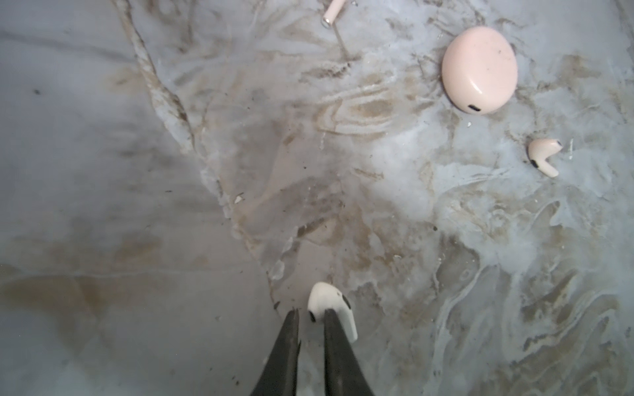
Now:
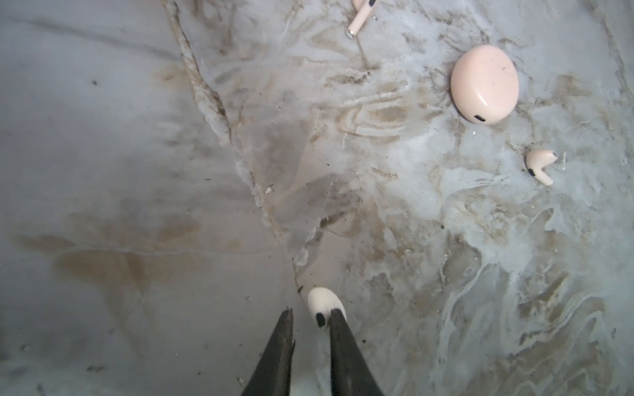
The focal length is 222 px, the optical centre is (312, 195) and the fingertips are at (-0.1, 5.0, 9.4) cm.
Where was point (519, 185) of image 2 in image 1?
[521, 178]
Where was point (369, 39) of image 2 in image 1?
[349, 27]
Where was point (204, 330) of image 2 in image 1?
[170, 355]
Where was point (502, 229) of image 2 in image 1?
[502, 227]
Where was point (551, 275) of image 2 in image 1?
[557, 274]
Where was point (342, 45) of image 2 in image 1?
[318, 36]
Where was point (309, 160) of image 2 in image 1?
[284, 164]
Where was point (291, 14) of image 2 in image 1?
[259, 4]
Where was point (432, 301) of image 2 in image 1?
[425, 309]
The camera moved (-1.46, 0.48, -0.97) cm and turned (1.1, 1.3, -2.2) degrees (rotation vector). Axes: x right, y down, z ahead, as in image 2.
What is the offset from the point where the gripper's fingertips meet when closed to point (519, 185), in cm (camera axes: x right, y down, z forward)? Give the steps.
Match in image 1: (521, 178)
Lens distortion: small
With the camera's turn undone = (521, 178) rotated by (-1.1, -1.3, 2.2) degrees = (512, 190)
Disparity in x = 512 - 519 = -7 px, too small to triangulate
Estimated depth ~ 17.3 cm
Right of the camera = (x - centre x) * depth / focal length = (519 - 312) * 17.3 / 222 = 16.1 cm
Down from the camera = (y - centre y) * depth / focal length = (185 - 195) * 17.3 / 222 = -0.8 cm
From the fingertips = (right, down, depth) - fingertips = (16.1, -0.8, 17.3) - (-0.1, 5.0, 9.4) = (16.2, -5.8, 7.9) cm
Between the fingers? no
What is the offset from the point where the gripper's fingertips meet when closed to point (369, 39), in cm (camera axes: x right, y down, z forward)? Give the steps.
Match in image 1: (349, 27)
Lens distortion: small
With the camera's turn undone = (349, 27) rotated by (-1.1, -1.3, 2.2) degrees = (350, 36)
Disparity in x = 350 - 369 = -19 px
Pixels from centre = 350 - 312 = 38 px
Depth = (focal length * move right - pixels from centre * move ahead) / disparity = (222 * (-1.46) - 38 * (-0.97)) / (-19) = (-324.12 - (-36.86)) / (-19) = -287.26 / (-19) = 15.1 cm
Right of the camera ~ 3.9 cm
Down from the camera ~ -10.0 cm
From the fingertips = (right, down, depth) - fingertips = (3.9, -10.0, 15.1) - (-0.1, 5.0, 9.4) = (4.0, -15.0, 5.7) cm
Between the fingers? no
